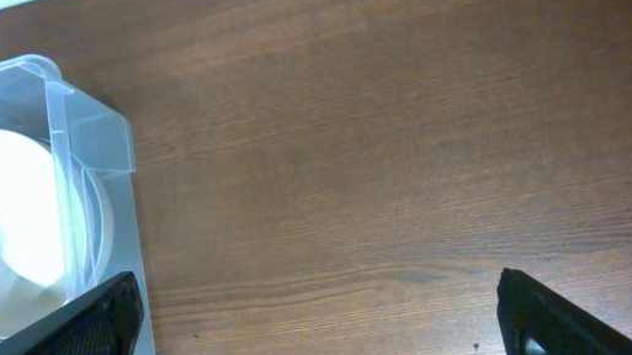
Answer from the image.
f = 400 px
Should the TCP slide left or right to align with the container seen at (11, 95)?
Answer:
left
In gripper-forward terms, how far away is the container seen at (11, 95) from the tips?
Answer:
11.6 inches
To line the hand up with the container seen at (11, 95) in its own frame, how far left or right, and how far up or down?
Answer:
11.4 inches left / 1.6 inches down
